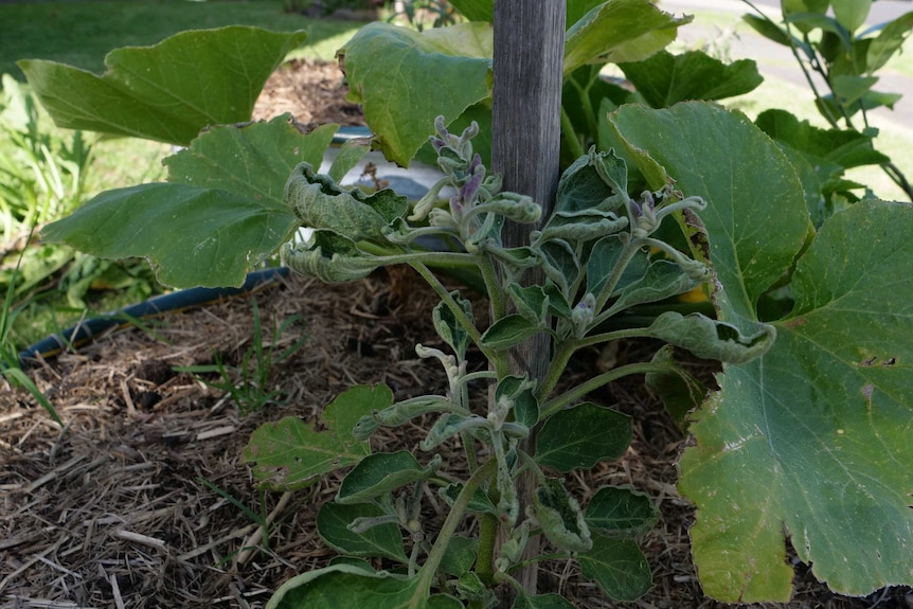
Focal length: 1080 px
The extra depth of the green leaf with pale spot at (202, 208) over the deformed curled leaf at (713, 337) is 12.0 in.
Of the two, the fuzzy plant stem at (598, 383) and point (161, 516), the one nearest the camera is the fuzzy plant stem at (598, 383).
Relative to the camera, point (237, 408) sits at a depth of 42.9 in.
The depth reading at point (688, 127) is 33.1 in.
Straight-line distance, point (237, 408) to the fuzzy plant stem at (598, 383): 18.1 in.
